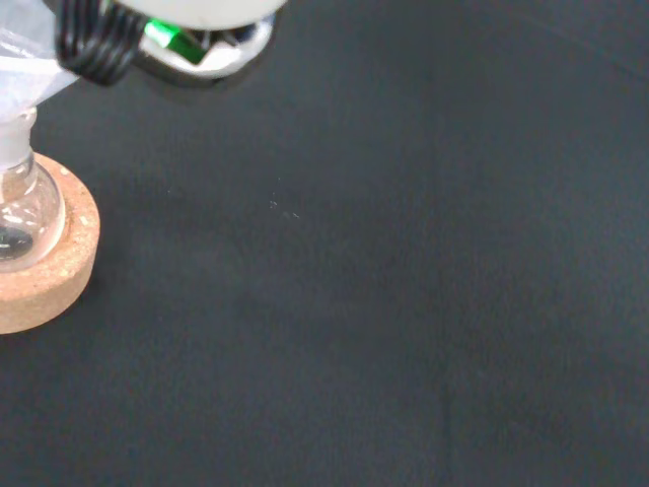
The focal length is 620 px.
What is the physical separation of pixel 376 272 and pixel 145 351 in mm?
145

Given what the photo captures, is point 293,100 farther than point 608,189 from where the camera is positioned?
No

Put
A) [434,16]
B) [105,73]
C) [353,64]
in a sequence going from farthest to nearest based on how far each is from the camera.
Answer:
[434,16] → [353,64] → [105,73]

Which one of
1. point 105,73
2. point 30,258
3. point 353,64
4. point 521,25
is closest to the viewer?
point 105,73

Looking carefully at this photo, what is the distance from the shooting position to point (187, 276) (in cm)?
32.2

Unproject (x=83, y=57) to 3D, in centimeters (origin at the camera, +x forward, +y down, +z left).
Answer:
(16.0, -4.8, 6.2)

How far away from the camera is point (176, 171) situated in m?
0.36

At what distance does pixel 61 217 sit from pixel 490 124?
358 millimetres

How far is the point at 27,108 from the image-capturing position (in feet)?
0.67

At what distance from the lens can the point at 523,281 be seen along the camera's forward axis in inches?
16.52

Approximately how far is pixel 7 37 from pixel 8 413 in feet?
0.48

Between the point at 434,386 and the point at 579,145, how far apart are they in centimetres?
30.9

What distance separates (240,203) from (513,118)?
0.924 feet

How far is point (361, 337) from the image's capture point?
13.49 inches

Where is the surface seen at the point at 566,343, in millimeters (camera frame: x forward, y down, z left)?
(402, 64, -154)

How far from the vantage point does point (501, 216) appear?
1.476 ft

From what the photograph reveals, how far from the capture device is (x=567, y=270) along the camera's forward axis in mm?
444

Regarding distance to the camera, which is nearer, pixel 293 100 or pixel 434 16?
pixel 293 100

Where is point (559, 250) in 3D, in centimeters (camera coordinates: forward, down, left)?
(45.4, 0.4, -16.9)

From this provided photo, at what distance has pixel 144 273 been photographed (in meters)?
0.31

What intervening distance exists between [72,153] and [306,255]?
0.457 feet

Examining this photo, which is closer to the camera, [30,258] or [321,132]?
[30,258]

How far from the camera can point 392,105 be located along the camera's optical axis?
1.561 ft
